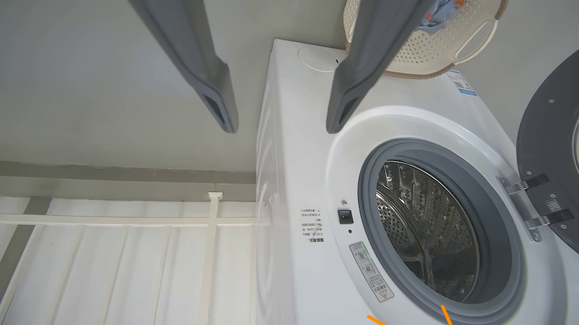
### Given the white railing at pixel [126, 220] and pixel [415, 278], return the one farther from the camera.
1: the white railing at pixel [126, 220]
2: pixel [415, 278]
1

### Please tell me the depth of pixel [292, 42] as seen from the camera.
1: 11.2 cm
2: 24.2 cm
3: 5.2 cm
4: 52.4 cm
4

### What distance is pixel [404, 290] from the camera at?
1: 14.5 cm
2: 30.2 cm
2

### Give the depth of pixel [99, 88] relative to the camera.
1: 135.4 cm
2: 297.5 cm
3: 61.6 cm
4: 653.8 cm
3

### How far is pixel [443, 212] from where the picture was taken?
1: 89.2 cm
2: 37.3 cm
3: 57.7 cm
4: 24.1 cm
3

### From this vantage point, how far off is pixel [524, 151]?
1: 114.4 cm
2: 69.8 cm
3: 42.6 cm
3

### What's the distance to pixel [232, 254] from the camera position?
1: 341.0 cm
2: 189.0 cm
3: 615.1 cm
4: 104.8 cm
4

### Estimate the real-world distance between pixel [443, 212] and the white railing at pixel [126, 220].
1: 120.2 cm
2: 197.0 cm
1

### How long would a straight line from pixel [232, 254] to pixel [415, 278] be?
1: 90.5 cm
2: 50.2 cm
1

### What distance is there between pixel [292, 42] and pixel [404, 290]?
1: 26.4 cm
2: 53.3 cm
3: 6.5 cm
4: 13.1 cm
2

